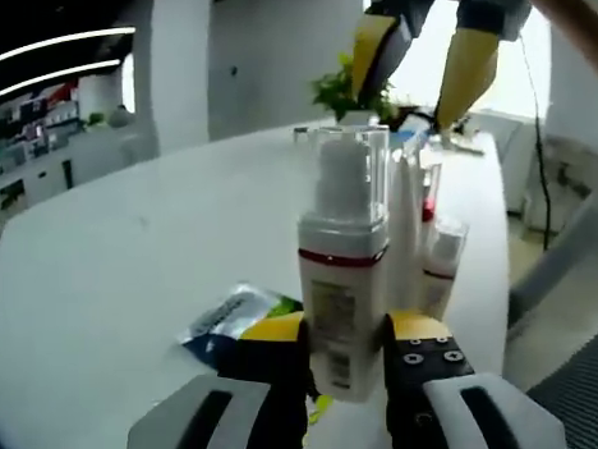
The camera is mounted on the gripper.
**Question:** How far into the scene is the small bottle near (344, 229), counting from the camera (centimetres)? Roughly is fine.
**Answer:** Roughly 8 centimetres.

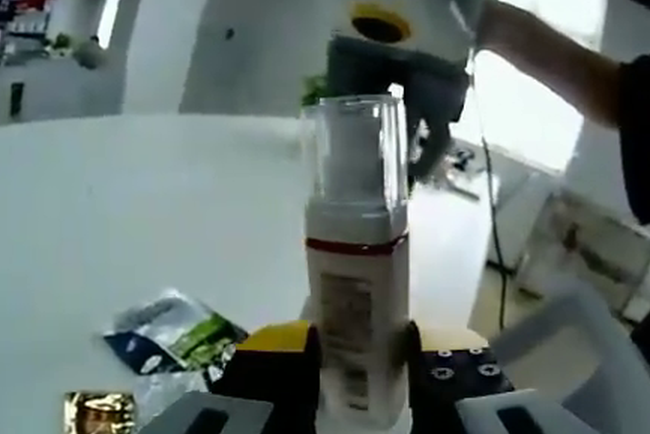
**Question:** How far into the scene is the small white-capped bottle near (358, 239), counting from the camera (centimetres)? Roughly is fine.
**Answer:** Roughly 8 centimetres.

